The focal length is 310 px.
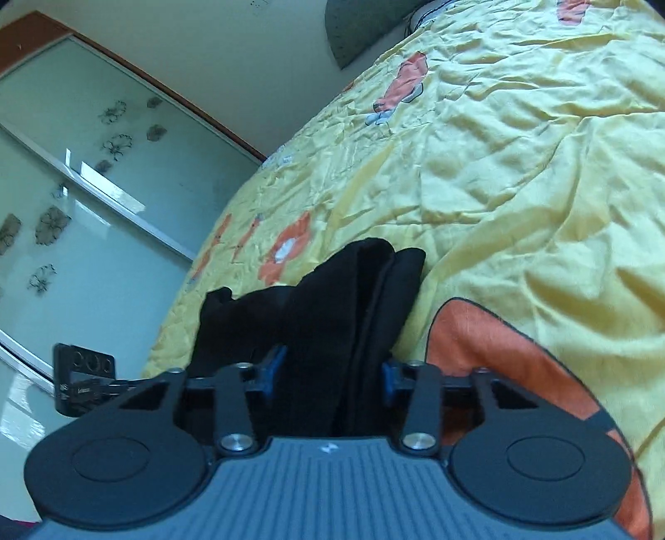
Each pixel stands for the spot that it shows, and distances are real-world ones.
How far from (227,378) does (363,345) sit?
0.193 ft

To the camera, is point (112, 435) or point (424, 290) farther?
point (424, 290)

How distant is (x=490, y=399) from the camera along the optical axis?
0.070 m

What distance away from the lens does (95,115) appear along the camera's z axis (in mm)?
1114

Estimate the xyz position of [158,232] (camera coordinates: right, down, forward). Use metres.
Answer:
(-0.743, -0.201, 1.182)

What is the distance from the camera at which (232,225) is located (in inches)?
27.48

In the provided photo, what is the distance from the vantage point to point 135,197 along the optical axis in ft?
3.843

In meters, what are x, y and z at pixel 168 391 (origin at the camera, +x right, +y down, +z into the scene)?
(-0.045, 0.031, 0.074)

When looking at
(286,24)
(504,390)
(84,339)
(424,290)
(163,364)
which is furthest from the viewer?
(286,24)

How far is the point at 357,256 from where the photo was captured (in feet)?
0.485

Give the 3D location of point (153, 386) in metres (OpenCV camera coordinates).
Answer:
(-0.052, 0.031, 0.076)

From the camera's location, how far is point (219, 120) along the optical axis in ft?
5.173

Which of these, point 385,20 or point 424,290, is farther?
point 385,20

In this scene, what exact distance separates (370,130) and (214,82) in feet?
5.066

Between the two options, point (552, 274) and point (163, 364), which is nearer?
point (552, 274)

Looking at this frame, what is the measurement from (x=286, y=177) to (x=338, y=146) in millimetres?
171

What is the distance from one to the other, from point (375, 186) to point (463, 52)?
208mm

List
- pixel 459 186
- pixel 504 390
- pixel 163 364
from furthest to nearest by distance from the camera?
pixel 163 364 → pixel 459 186 → pixel 504 390

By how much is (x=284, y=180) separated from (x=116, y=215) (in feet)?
3.466

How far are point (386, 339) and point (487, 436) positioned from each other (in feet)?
0.230

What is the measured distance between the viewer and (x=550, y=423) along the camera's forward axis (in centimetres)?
5.4

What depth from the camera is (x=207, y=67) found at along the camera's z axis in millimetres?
1302

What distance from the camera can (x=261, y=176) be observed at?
791 mm
